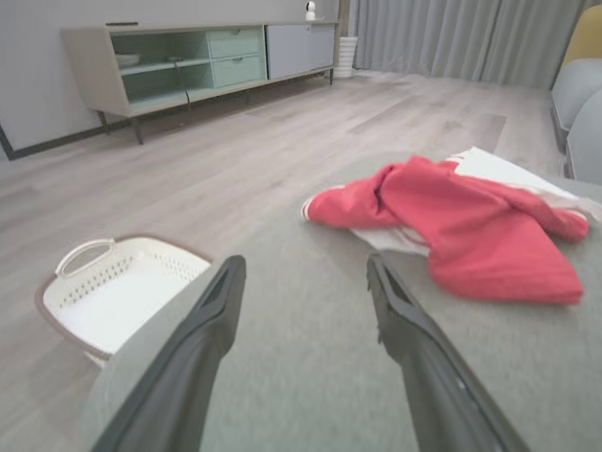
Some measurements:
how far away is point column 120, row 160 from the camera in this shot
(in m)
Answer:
1.41
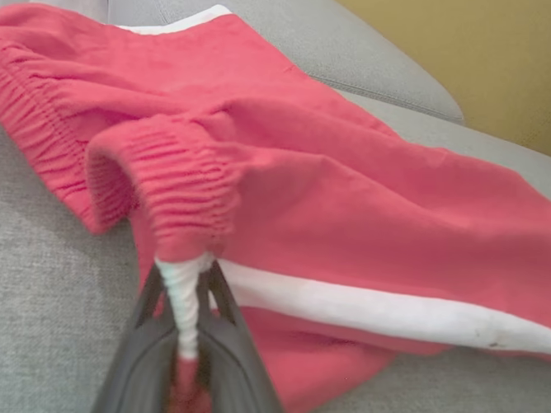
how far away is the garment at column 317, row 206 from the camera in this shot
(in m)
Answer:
0.14
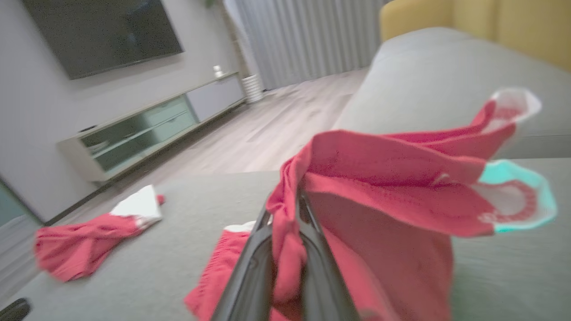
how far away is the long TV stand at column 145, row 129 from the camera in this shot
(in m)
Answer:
1.95
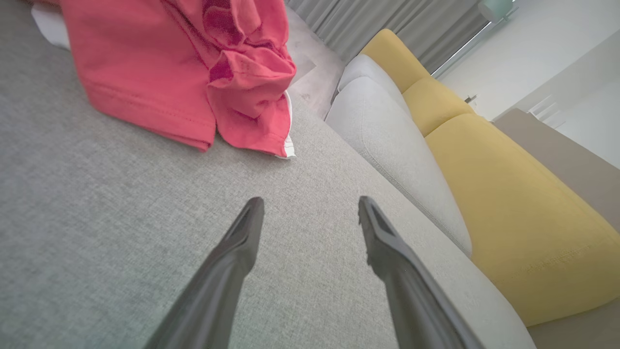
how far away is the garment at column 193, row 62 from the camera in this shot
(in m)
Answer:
0.17
